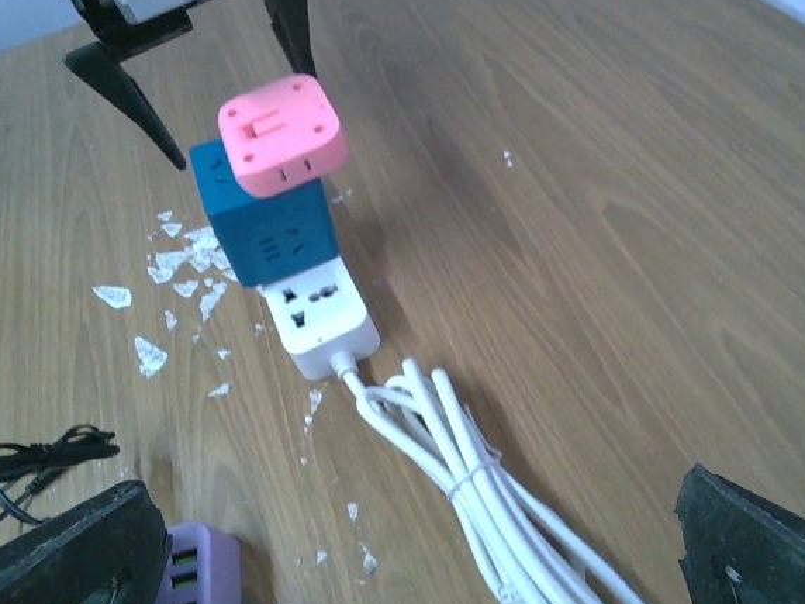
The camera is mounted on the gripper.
The lateral shift required before the jaws line up with the pink plastic plug is sixty-eight millimetres left.
To line up with the blue cube-shaped socket block, the gripper must shift left.
The forward offset of the pink plastic plug from the gripper's fingertips along the tool axis is two hundred ten millimetres.
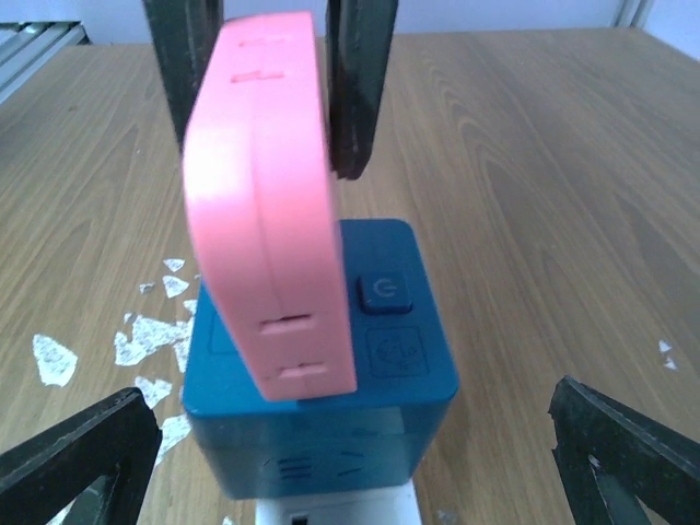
The lateral shift required before the jaws line up with the blue cube-shaped socket block is two millimetres right.
